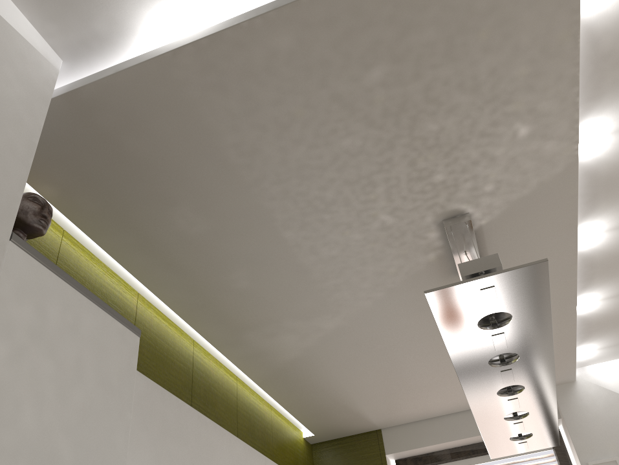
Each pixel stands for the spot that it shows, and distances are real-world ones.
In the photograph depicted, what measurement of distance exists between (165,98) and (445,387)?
281 cm

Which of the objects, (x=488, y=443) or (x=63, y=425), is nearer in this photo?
(x=63, y=425)

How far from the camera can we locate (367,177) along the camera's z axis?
2155 mm

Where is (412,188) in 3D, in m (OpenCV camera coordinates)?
(0.40, -0.17, 2.23)

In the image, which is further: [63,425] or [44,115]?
[44,115]

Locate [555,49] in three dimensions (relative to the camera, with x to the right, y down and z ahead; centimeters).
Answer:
(77, -57, 179)

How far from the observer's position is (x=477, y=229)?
247cm

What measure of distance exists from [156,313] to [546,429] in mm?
1863

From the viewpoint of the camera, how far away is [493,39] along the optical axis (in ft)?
5.70

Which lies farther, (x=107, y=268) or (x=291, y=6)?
(x=107, y=268)

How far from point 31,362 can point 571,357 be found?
3280 millimetres

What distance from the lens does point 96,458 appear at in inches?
54.7

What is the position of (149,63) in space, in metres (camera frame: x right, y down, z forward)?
(-0.47, -0.50, 1.69)

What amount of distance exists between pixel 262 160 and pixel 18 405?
113 cm

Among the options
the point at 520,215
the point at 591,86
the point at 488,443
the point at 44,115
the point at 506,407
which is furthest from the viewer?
the point at 488,443

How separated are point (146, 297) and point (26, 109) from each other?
1359 mm

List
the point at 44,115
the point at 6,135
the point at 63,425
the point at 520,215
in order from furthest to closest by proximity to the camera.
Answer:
the point at 520,215
the point at 44,115
the point at 6,135
the point at 63,425

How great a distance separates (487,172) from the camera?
7.21ft

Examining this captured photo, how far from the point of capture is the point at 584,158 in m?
2.32

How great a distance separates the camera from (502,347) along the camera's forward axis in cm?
184

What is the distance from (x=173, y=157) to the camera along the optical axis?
6.52ft

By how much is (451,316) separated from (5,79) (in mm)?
1359

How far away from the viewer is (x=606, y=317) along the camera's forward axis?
341 cm
